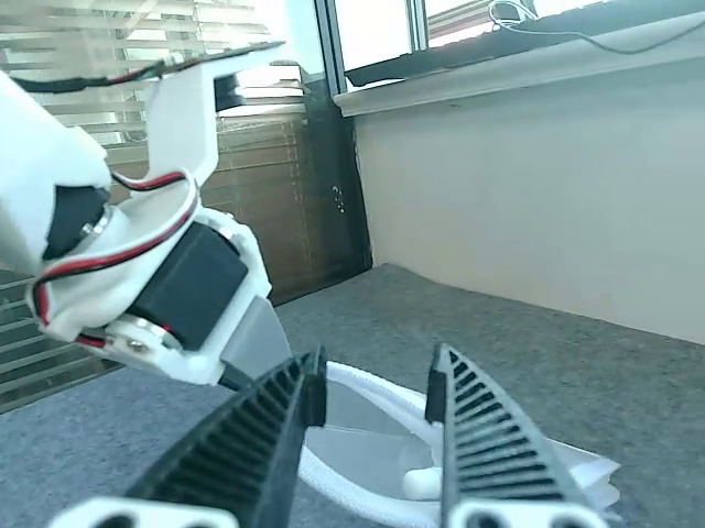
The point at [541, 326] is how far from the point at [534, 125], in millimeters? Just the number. 200
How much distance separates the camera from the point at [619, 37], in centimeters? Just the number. 35.8
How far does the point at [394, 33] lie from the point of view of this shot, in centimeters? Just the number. 68.6
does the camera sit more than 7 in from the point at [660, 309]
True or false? true
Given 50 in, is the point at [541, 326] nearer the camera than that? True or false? true
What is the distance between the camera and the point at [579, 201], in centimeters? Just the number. 46.7
